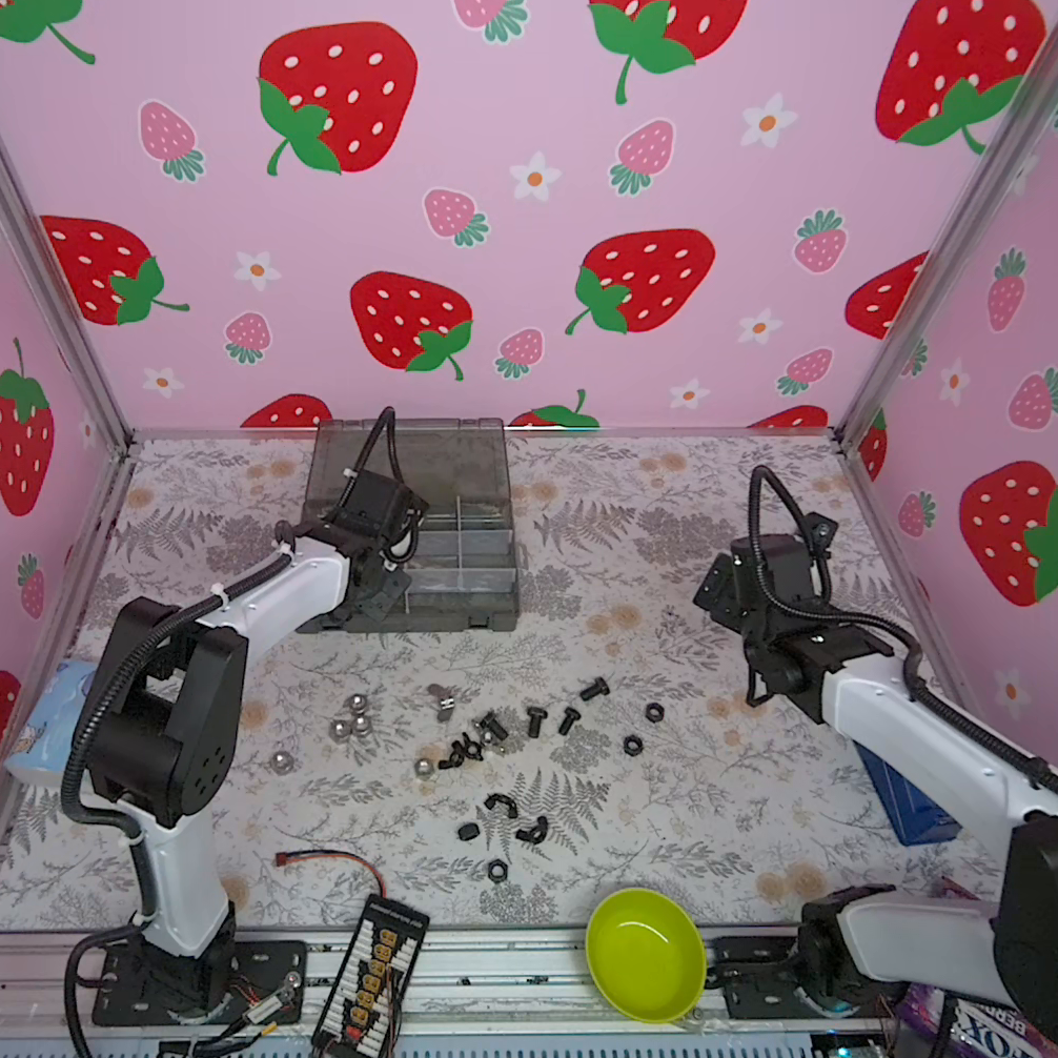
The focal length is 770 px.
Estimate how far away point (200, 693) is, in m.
0.504
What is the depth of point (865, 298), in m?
1.098
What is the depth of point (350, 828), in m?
0.854
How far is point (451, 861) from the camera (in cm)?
83.2
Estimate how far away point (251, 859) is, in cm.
83.1
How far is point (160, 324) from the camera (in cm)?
111.0
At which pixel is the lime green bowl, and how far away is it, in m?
(646, 955), 0.766 m
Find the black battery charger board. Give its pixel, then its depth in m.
(374, 974), 0.737 m
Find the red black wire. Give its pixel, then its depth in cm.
(280, 858), 83.2 cm
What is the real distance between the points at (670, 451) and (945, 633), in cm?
45.4
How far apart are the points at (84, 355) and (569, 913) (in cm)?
97.3
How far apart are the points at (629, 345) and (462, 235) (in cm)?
30.9
